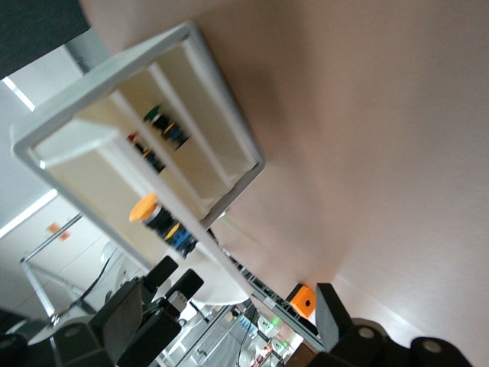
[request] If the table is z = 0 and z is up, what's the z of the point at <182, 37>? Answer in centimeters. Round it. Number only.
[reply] 3
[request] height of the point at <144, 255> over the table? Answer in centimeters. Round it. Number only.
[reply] 28
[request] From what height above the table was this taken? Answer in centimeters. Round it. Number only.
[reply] 26
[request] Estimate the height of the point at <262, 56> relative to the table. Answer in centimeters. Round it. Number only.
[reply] 0
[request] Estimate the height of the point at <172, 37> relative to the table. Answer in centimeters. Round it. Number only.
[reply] 4
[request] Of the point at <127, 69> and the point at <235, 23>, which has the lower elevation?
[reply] point at <235, 23>
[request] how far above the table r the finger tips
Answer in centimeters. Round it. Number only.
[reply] 25
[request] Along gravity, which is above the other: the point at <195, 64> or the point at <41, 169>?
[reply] point at <41, 169>
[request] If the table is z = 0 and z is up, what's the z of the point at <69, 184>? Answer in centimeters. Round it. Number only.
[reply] 27
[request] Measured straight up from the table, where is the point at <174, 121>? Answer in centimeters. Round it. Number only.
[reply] 9
